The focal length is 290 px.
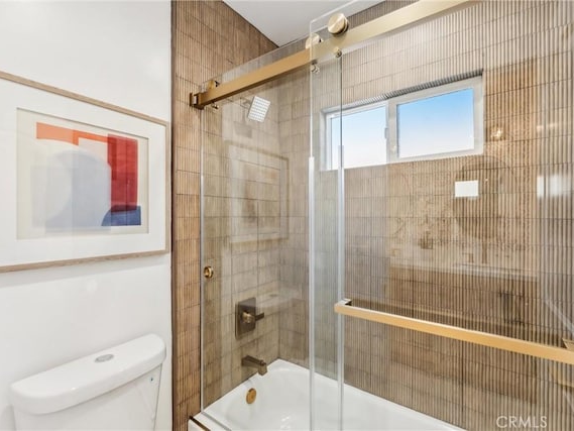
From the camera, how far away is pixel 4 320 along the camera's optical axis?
90cm

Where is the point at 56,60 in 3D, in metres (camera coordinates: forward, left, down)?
(1.01, 0.78, -0.53)

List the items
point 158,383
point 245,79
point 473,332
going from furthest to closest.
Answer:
point 245,79
point 158,383
point 473,332

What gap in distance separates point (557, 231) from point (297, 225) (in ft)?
2.91

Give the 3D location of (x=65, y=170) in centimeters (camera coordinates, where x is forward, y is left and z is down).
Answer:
(101, 76, -16)

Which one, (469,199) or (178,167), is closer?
(469,199)

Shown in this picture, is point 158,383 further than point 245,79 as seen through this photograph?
No

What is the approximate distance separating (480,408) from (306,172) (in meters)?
1.20

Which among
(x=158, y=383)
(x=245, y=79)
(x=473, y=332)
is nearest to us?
(x=473, y=332)

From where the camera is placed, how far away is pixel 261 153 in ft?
4.62

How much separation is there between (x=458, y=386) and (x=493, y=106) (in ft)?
3.70

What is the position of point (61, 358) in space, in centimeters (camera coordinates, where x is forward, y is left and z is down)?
(101, 77, 49)

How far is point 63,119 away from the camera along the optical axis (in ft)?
3.32

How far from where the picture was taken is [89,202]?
1.07 m

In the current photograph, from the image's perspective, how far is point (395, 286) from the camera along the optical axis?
3.98 ft

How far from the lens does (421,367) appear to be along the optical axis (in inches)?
51.9

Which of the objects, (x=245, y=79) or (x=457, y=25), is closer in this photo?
(x=457, y=25)

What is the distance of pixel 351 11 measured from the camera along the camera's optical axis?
122 cm

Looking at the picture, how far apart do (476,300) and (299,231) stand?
0.72m

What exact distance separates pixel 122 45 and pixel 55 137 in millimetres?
477

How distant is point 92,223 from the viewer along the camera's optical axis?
3.56 ft

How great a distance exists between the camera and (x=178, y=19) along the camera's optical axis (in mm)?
1381

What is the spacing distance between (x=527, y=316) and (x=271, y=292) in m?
0.97
